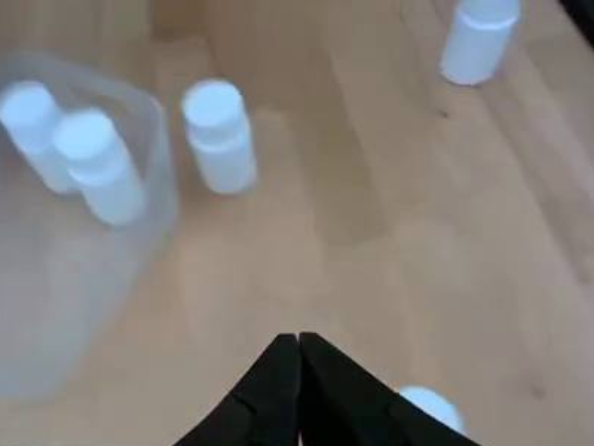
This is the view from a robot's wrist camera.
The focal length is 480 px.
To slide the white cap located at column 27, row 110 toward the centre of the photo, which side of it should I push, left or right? Left.
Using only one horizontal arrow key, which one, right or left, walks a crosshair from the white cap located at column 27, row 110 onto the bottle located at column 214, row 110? Right.
